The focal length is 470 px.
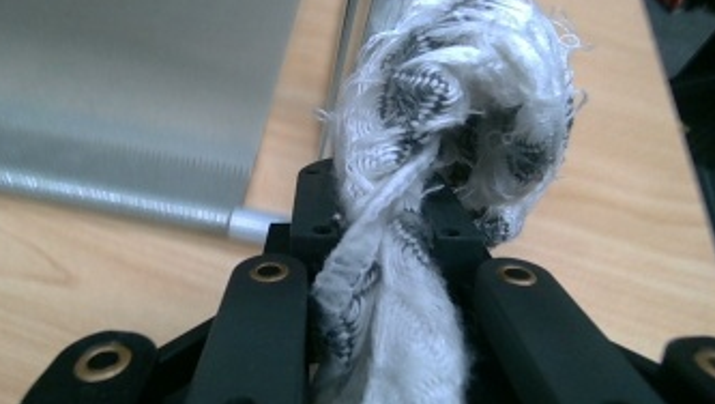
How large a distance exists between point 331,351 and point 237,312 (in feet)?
0.060

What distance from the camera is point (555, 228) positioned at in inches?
7.50

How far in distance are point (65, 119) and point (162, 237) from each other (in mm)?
68

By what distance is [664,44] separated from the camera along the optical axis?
5.115 feet

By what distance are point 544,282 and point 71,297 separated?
13.2 centimetres

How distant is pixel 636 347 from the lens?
168 mm

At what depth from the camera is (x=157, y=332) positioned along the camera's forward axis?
0.137 meters

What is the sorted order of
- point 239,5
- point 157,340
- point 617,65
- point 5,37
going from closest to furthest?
1. point 157,340
2. point 5,37
3. point 239,5
4. point 617,65

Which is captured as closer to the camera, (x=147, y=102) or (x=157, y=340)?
(x=157, y=340)

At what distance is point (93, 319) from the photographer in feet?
0.442

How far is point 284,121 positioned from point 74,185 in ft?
0.274

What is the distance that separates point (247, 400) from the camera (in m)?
0.051

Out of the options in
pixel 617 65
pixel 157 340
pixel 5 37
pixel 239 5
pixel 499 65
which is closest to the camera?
pixel 499 65

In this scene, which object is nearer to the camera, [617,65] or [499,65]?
[499,65]

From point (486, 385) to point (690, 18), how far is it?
2.116 meters

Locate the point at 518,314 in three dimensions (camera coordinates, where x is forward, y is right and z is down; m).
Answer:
(0.067, 0.022, 0.016)

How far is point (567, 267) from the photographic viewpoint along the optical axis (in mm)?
181

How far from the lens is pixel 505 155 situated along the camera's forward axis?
0.103 m

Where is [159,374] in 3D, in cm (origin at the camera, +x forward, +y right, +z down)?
(6.2, -2.7, 2.3)

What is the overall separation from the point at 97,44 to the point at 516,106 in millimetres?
189

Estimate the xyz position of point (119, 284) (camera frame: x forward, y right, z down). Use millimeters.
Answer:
(142, -75, 26)

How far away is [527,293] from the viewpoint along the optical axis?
0.072 metres

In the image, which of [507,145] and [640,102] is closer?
[507,145]
